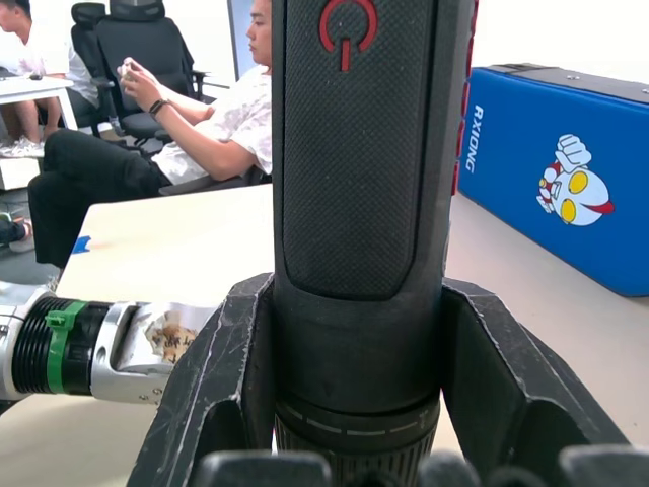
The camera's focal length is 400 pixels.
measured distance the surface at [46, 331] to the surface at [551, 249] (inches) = 20.7
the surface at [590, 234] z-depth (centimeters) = 44.7
